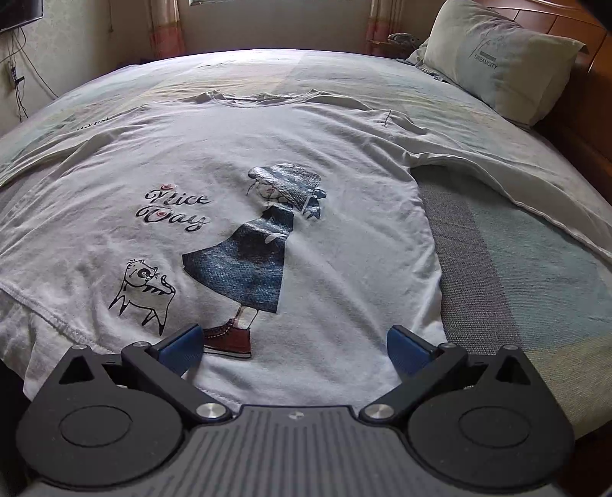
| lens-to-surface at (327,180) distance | 9.5 in |
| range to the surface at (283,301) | 6.3 in |
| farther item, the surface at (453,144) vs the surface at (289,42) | the surface at (289,42) |
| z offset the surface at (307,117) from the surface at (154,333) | 8.0 in |
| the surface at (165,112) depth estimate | 15.8 in |
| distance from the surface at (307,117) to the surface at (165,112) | 10.0 in |
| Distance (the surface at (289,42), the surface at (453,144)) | 91.5 in |
